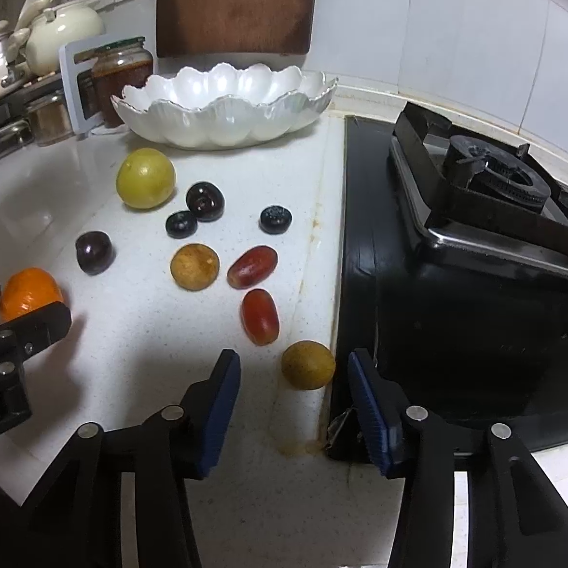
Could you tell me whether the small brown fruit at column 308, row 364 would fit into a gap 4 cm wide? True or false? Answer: true
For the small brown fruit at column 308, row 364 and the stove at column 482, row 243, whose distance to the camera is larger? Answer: the stove
